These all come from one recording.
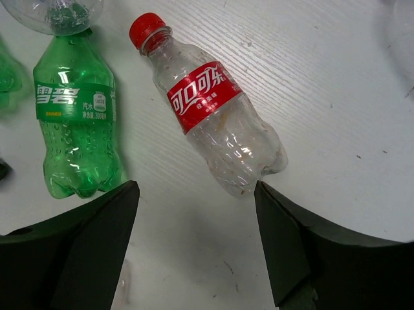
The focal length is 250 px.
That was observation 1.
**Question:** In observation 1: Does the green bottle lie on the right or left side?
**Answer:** left

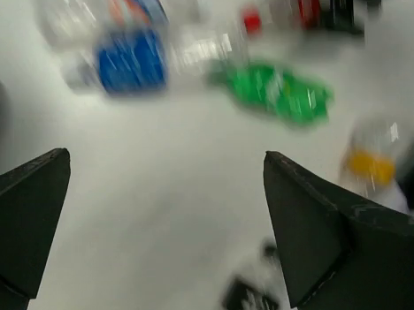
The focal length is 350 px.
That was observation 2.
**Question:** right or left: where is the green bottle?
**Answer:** right

